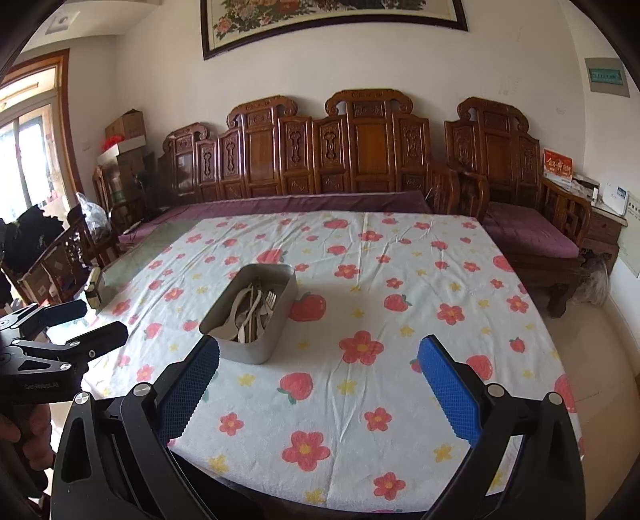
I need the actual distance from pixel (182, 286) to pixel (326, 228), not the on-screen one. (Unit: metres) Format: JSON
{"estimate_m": 0.451}
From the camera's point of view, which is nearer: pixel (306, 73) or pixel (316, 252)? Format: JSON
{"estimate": "pixel (316, 252)"}
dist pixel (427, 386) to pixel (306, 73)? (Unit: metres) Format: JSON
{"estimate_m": 1.675}
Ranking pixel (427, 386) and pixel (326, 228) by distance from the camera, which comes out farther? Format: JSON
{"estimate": "pixel (326, 228)"}
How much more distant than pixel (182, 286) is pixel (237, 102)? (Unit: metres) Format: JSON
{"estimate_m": 0.796}
